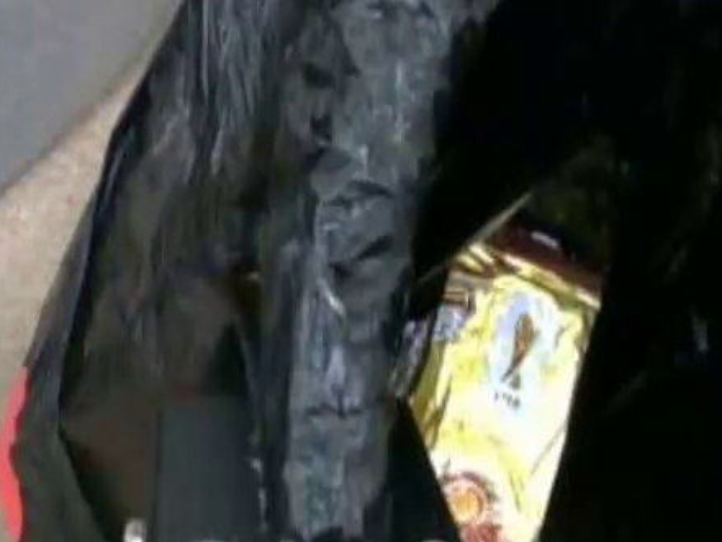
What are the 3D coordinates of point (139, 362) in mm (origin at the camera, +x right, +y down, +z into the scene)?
(-37, 11, 129)

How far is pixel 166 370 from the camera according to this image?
125 mm

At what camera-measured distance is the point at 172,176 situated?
0.420 ft

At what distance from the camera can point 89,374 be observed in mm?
138

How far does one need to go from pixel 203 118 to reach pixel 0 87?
423 mm

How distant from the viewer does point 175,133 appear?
129mm

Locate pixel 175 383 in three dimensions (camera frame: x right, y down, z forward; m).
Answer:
(-0.029, 0.013, 0.123)

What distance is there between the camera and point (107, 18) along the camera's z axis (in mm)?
569

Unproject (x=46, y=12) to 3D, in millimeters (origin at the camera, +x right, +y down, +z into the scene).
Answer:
(-199, -125, 497)

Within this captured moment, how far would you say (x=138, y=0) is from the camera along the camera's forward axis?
59.9cm

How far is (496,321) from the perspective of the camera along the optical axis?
0.831 ft

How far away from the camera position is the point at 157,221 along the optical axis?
0.13m

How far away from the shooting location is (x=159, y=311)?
127 mm
